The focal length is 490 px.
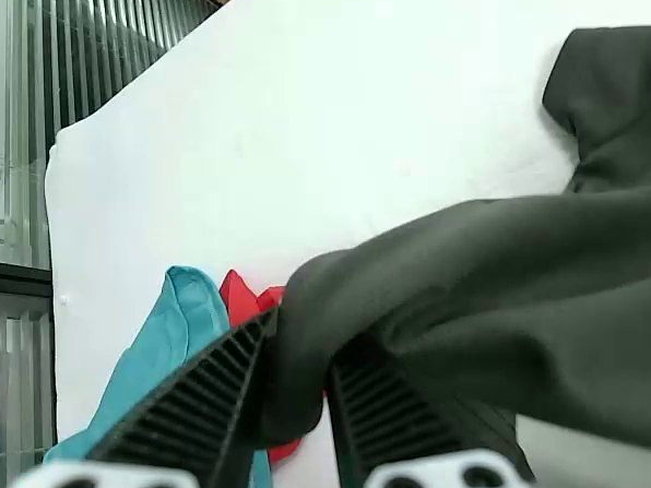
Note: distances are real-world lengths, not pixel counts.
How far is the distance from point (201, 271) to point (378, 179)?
0.170 meters

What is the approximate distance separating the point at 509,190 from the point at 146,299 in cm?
35.2

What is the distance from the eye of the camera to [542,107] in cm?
32.2

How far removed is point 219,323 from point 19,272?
354 millimetres

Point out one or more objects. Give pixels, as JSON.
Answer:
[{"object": "teal shirt", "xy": [182, 323]}]

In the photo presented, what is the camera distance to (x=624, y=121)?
0.935 ft

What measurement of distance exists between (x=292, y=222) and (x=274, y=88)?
0.433 feet

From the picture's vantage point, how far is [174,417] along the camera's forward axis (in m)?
0.089

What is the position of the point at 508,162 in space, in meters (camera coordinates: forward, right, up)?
(0.326, 0.120, 0.054)

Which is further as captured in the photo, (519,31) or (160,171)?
(160,171)

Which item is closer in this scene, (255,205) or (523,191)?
(523,191)

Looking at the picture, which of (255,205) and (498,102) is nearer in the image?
(498,102)

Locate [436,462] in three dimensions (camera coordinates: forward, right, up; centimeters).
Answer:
(7.6, 1.7, -3.3)

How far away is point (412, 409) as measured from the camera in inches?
3.63

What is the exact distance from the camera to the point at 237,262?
0.432 metres

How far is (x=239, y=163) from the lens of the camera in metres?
0.456

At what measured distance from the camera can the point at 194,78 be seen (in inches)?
20.25

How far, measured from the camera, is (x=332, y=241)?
383 mm
